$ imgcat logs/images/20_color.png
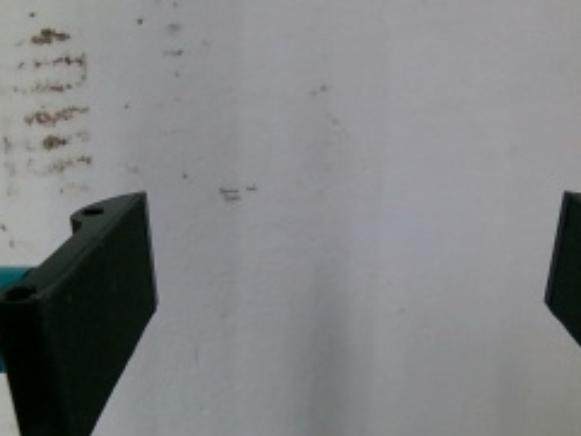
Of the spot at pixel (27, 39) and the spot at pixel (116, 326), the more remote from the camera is the spot at pixel (27, 39).
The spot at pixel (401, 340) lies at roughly 22.9 centimetres from the camera.
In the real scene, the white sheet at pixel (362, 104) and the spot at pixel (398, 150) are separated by 2.5 centimetres, point to point.
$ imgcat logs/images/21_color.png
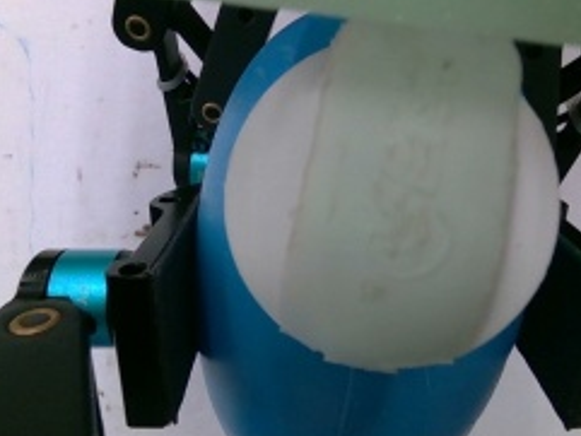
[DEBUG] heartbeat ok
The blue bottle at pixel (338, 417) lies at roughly 8.5 centimetres from the camera.
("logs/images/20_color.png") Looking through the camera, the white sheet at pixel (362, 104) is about 22.0 centimetres away.
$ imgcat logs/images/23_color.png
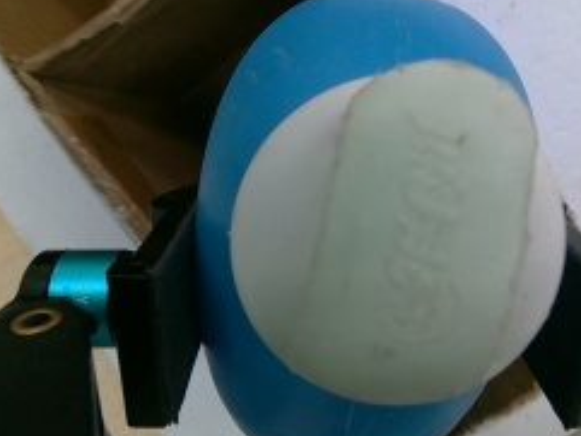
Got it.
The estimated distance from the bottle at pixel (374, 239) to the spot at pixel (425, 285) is 0.9 centimetres.
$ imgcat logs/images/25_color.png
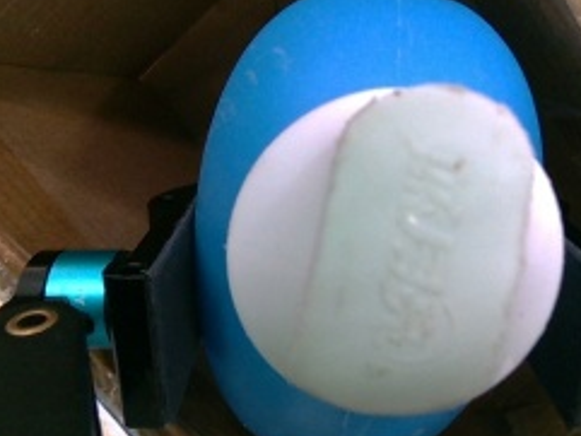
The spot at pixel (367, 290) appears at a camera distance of 6.3 centimetres.
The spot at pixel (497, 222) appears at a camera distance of 6.0 centimetres.
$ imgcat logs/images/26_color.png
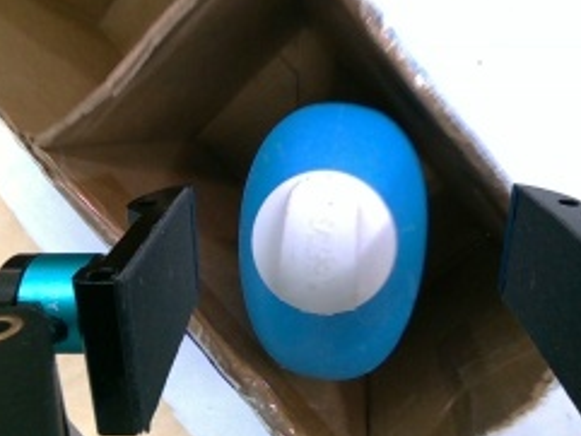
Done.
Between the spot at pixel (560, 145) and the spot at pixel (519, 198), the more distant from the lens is the spot at pixel (560, 145).
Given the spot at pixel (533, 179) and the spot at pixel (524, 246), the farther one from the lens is the spot at pixel (533, 179).
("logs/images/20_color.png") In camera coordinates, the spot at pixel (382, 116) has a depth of 22.0 centimetres.
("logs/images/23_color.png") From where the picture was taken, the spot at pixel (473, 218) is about 6.3 centimetres away.
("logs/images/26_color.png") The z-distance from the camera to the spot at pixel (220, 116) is 30.7 centimetres.
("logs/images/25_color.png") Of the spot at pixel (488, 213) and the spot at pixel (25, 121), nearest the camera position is the spot at pixel (488, 213).
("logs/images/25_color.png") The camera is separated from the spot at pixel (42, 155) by 13.9 centimetres.
